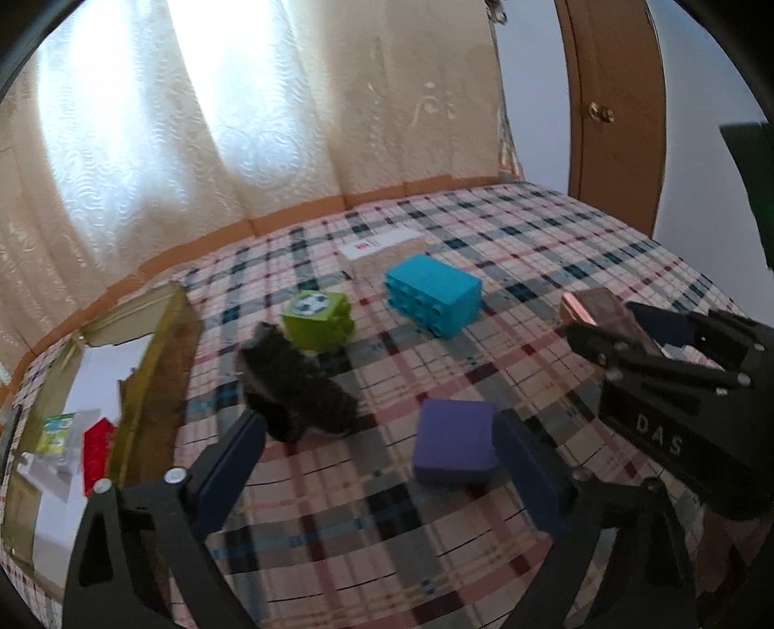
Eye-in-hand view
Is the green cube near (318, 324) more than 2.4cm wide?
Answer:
yes
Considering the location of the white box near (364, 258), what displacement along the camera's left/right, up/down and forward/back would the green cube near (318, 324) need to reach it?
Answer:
2.7cm right; 6.1cm up; 6.7cm forward
